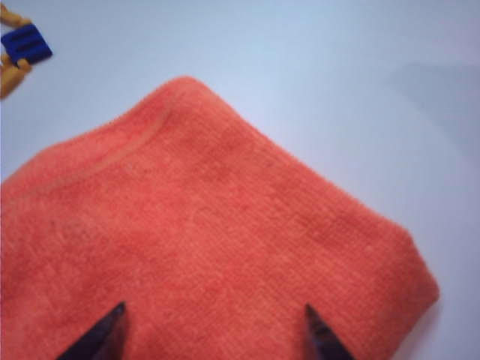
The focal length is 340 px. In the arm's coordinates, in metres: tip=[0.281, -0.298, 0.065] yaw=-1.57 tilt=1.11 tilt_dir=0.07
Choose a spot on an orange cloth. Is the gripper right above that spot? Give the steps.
Orange cloth: at (170, 210)
Going straight down, the gripper lands at: (224, 331)
Offset right in the image ≈ -0.027 m
Offset up in the image ≈ 0.049 m
Image right, in the arm's axes = (cos(yaw), sin(yaw)) = (cos(-1.57), sin(-1.57)) = (0.001, -1.000)
Image up, in the arm's axes = (-sin(yaw), cos(yaw)) = (1.000, 0.001)
Move = offset right * image right + offset up * image up = -0.027 * (0.001, -1.000) + 0.049 * (1.000, 0.001) = (0.049, 0.027) m
Goal = tip + move = (0.281, -0.298) + (0.049, 0.027) = (0.330, -0.271) m
Distance to move = sqrt(0.049^2 + 0.027^2) = 0.056 m
Lined up (within 0.02 m)? 0.056 >= 0.02, so no
